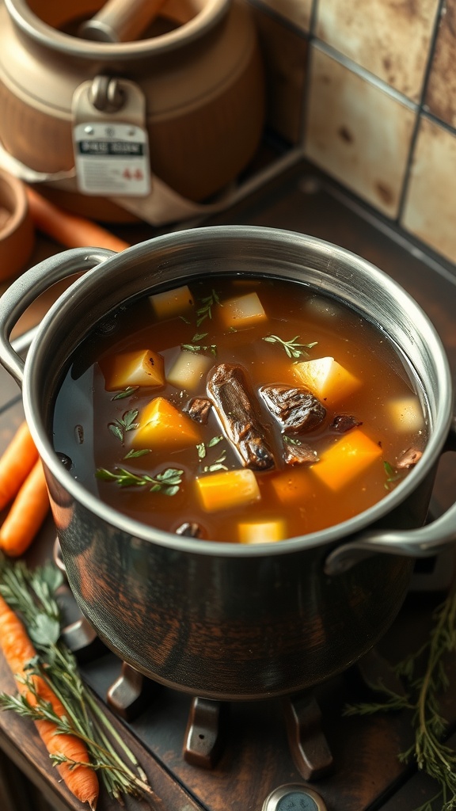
Which of the rosemary sprig seen at [134, 480] or the orange carrot seen at [70, 226] is the shorter distance from the camera?
=> The rosemary sprig is nearer.
Compared with the pot rim seen at [227, 546], is the diced potato seen at [347, 459] closer to the camera?
=> No
Distance from the diced potato seen at [347, 459] to the orange carrot seen at [70, 226], in centimetres?
=> About 44.2 cm, straight-line.
Between the white paper tag seen at [112, 158] and the chunk of meat seen at [239, 415], what's the distance, in centimetres?
=> Roughly 35.5 cm in a straight line.
please estimate depth for the white paper tag
In centimetres, please.
=> It's about 117.0 cm away.
camera to the chunk of meat seen at [239, 415] distance pls
In centimetres, please.
=> It's roughly 89.8 cm from the lens.
